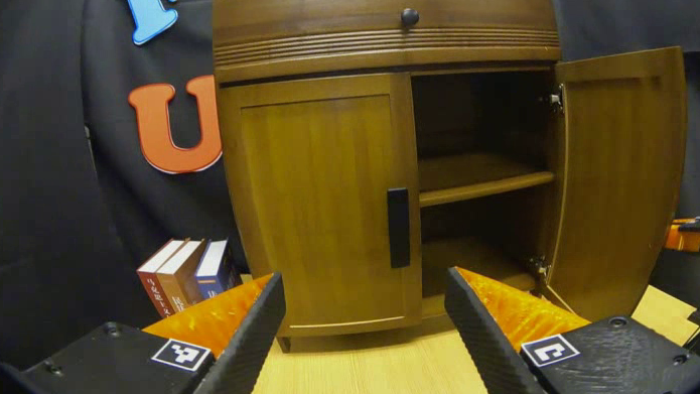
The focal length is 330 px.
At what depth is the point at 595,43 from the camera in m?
0.754

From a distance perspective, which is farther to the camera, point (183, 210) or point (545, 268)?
point (183, 210)

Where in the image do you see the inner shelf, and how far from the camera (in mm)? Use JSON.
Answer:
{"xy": [484, 175], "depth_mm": 551}

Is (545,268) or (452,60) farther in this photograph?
(545,268)

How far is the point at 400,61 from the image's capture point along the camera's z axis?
0.386 meters

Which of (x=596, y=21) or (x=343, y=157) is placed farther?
(x=596, y=21)

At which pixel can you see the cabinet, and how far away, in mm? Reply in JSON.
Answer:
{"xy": [384, 40], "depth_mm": 376}

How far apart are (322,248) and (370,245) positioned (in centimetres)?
7.1

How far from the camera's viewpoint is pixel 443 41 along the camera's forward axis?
1.253 ft

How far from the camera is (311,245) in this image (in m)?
0.481

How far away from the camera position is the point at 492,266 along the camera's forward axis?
0.687 metres

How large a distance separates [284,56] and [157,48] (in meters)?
0.632

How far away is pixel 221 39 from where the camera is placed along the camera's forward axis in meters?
0.359

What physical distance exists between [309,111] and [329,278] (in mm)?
295

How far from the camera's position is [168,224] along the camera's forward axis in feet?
2.940

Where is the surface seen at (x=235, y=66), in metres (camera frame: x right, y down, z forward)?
(-0.155, -0.188, 0.372)

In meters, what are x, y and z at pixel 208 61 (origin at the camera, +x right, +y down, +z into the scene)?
(-0.398, -0.400, 0.752)

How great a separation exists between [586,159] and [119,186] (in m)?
1.158

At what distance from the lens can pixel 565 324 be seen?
0.288 feet
